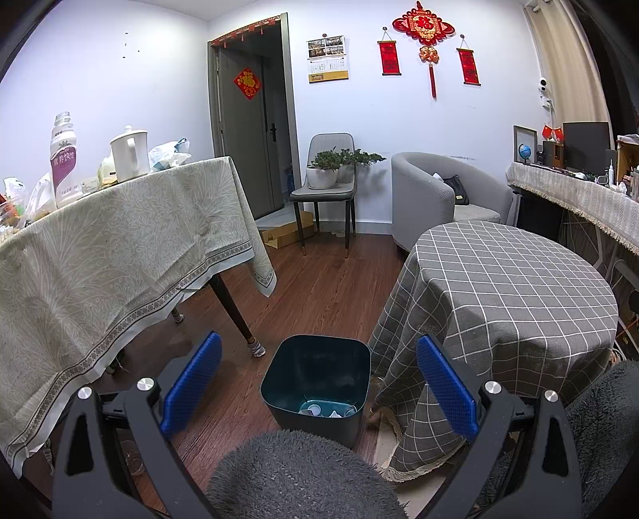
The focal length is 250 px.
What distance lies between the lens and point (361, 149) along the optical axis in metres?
1.705

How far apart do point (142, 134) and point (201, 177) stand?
18.1 centimetres

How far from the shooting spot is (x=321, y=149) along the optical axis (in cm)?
171.9

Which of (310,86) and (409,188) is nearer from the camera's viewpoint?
(409,188)

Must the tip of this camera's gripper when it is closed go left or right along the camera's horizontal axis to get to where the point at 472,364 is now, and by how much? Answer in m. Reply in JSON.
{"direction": "right", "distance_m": 0.204}

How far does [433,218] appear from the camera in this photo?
108.8 cm

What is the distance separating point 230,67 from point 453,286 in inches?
110.07

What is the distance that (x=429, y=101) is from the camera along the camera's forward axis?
53.95 inches

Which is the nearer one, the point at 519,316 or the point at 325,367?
the point at 519,316

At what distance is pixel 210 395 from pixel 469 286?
85.0 centimetres

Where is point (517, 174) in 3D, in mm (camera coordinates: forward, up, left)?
(1267, 665, -1472)

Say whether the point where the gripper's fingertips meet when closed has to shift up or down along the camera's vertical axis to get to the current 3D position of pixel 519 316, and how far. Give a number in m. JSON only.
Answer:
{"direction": "down", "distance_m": 0.034}

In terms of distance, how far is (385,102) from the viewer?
1.483 m

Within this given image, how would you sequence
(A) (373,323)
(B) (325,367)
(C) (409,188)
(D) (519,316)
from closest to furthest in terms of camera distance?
(D) (519,316)
(B) (325,367)
(A) (373,323)
(C) (409,188)

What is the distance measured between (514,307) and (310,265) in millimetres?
1347

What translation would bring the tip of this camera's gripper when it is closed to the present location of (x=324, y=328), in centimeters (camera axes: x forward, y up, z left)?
(89.8, -24.1, -3.1)

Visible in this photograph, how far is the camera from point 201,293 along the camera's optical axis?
4.431ft

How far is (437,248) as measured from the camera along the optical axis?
0.442 meters

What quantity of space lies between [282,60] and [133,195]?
9.921ft

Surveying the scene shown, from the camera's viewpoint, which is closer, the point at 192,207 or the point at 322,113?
the point at 192,207

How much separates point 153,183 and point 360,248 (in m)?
1.500

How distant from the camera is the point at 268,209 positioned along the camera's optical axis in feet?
9.327

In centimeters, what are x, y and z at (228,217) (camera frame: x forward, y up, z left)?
(58.9, 12.0, 22.7)

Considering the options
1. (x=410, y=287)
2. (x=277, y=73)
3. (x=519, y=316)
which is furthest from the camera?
(x=277, y=73)

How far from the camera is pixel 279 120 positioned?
8.616 feet

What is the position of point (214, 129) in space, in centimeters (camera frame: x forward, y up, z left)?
(197.7, 131.5, 100.8)

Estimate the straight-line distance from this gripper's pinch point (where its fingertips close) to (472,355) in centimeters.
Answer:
25.2
